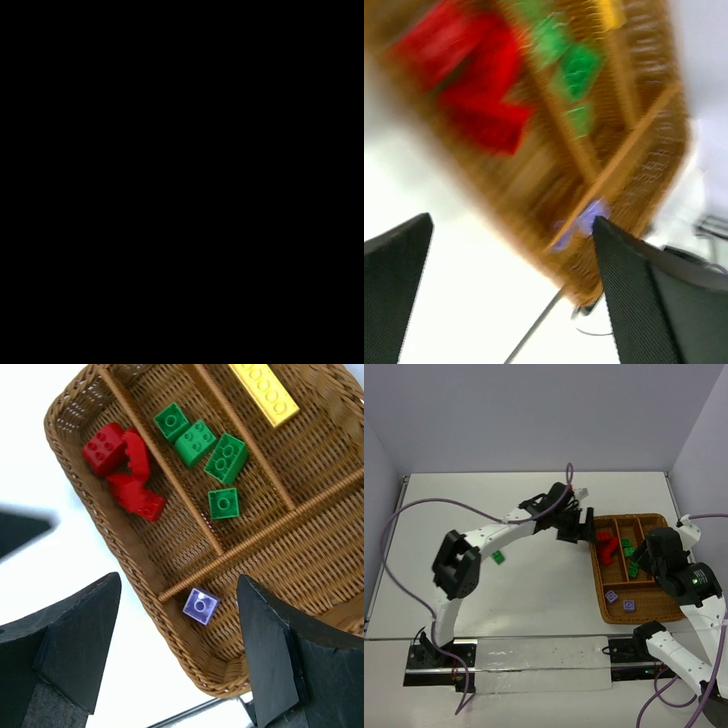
The side offset from the fingertips to the red legos seen at (475, 83) works out to 3 cm left.
Along the tool axis, the red legos seen at (475, 83) sits beyond the tool tip by 12 cm.
